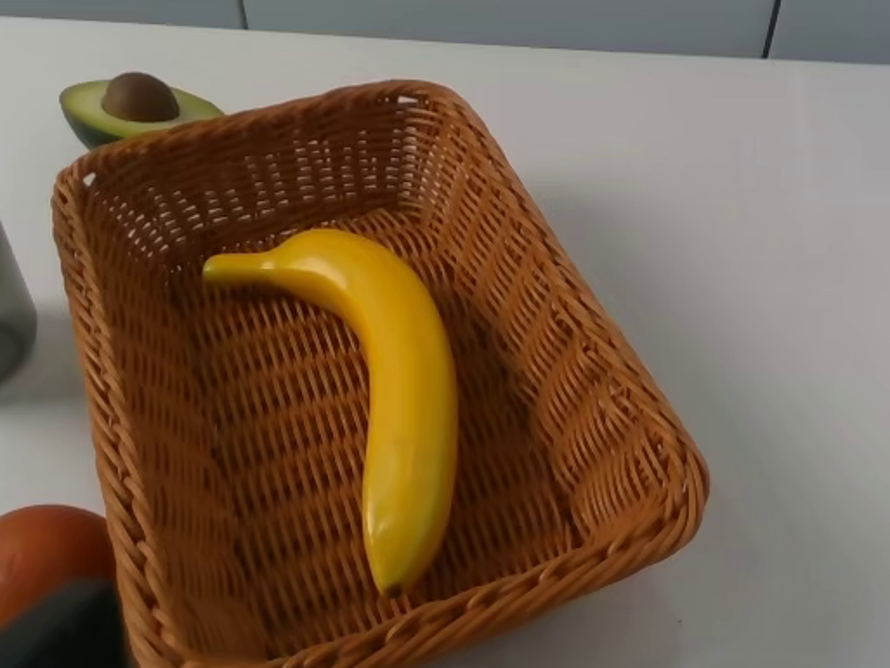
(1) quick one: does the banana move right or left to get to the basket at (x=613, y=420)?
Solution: right
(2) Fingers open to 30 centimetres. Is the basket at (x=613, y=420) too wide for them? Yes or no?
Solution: no
